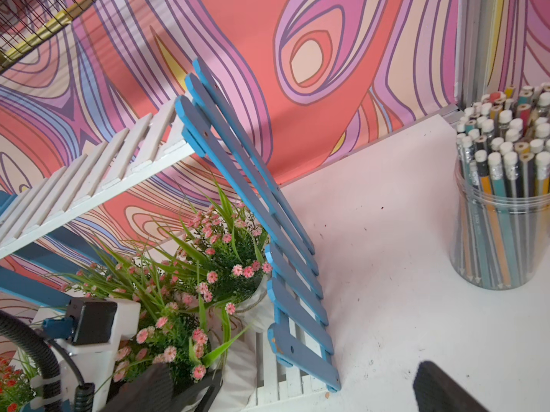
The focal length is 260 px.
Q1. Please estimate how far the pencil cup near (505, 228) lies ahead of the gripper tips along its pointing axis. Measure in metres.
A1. 0.139m

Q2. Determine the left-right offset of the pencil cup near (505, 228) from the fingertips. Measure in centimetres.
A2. right 18.1cm

